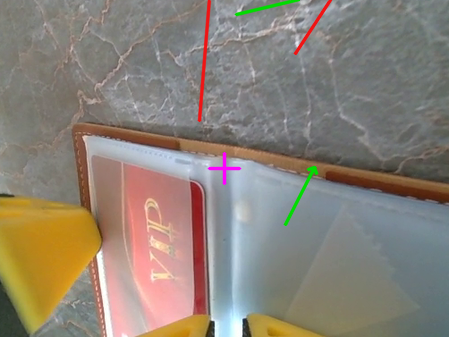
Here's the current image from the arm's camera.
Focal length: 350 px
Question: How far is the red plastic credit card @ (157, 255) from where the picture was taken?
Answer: 11.2 cm

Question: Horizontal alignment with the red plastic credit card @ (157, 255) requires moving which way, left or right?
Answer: left

